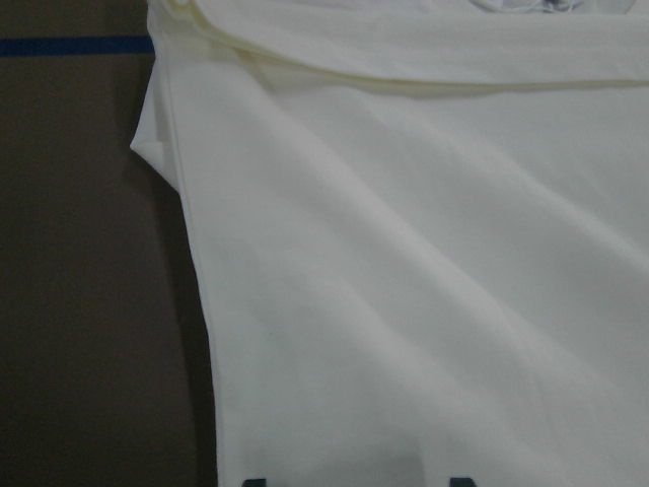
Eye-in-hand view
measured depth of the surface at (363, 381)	7.4 in
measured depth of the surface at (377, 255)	8.2 in
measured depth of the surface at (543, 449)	7.7 in
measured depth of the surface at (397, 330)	7.8 in
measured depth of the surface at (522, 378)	8.0 in
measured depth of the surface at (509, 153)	9.4 in
